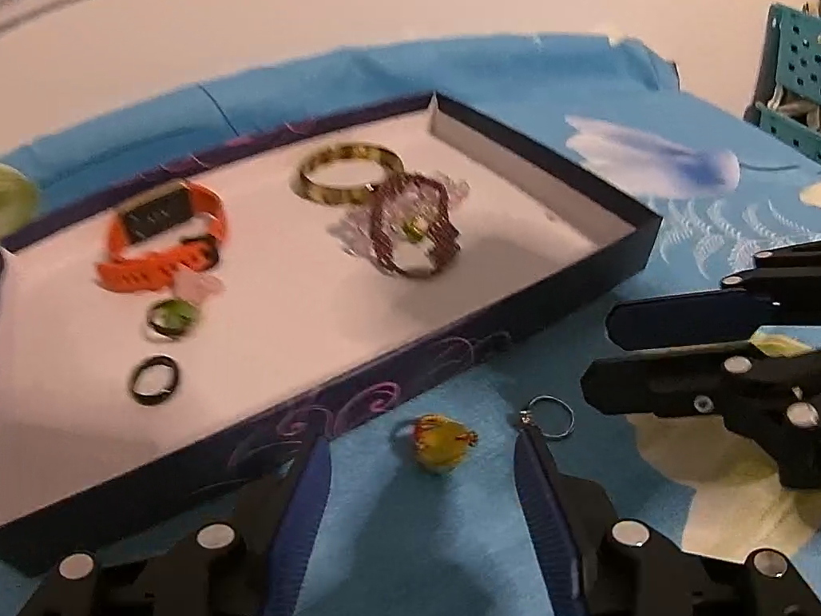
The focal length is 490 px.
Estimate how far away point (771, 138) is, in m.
0.38
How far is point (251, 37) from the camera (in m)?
0.31
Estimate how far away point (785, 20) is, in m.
0.60
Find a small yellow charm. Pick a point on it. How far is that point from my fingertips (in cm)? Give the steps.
Where the fingertips would meet: at (418, 444), depth: about 13.1 cm
Small yellow charm: at (444, 441), depth: about 15.1 cm
Forward = object depth - fingertip depth = 15.1 - 13.1 = 2.0 cm
Right of the fingertips: about 0.8 cm
Down from the fingertips: about 0.5 cm
Distance = sqrt(forward^2 + right^2 + down^2) = sqrt(2.0^2 + 0.8^2 + 0.5^2) = 2.2 cm
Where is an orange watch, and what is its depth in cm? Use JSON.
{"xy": [168, 206], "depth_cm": 23.4}
